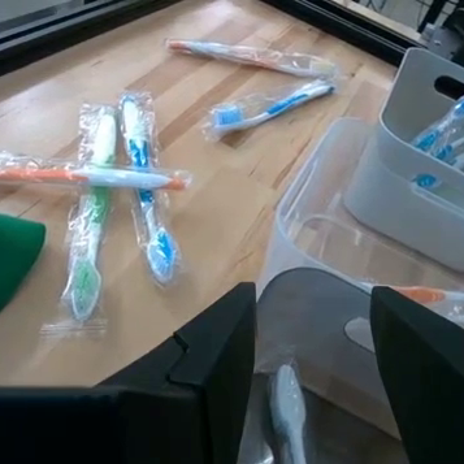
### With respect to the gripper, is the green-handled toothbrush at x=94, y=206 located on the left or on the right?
Left

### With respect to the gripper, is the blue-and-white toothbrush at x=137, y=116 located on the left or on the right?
Left

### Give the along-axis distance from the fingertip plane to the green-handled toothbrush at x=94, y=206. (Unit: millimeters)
156 millimeters

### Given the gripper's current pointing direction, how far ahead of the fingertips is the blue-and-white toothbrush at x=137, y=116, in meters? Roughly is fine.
0.25 meters

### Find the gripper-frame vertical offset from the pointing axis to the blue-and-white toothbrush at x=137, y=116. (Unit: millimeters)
Up 32 millimeters

